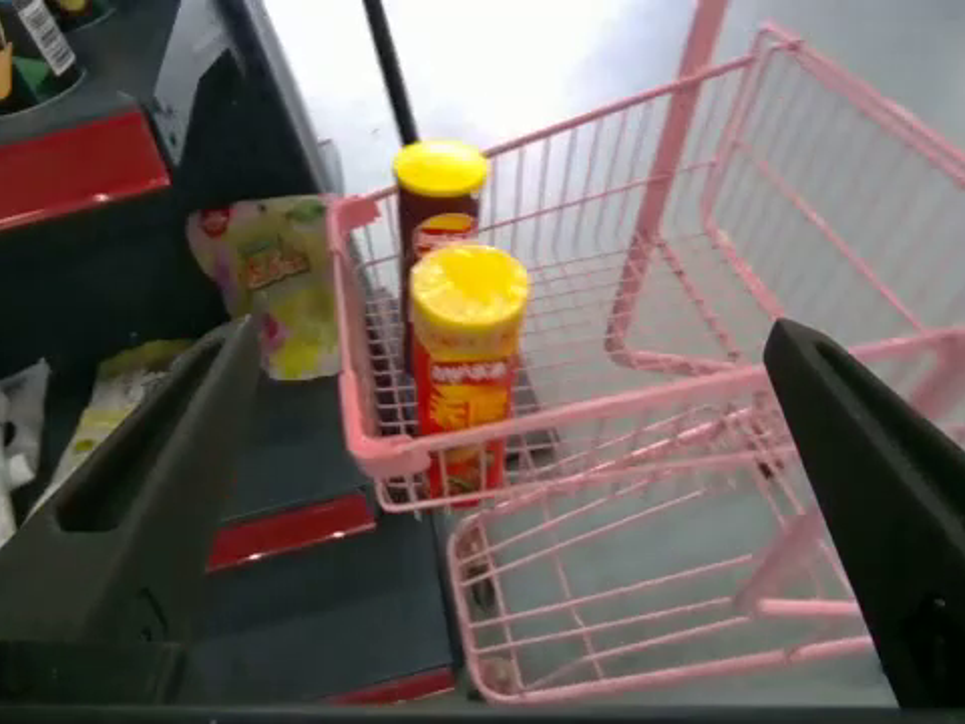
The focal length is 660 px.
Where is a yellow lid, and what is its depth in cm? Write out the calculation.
Pixel: (443, 167)
Edge pixels: (395, 168), (487, 168)
Span in the image = 487 - 395 = 92 px
Real span ≈ 6.6 cm
Distance from the camera = focal length × real span / span in the image = 660 × 6.6 / 92 = 47.3 cm
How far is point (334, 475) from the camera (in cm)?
67.5
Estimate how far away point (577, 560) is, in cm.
110.0
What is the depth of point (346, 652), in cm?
93.6
